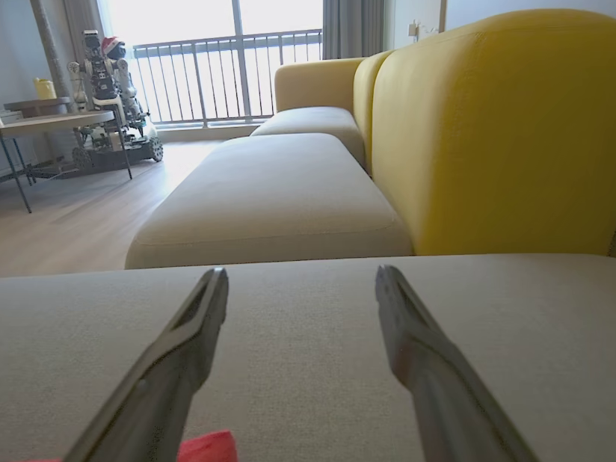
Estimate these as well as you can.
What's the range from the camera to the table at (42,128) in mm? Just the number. 1992
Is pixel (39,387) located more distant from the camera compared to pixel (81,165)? No.
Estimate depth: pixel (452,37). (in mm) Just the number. 629
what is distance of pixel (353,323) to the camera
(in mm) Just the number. 347
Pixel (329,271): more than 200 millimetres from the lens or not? Yes.
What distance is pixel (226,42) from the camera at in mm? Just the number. 3710
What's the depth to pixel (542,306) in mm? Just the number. 370
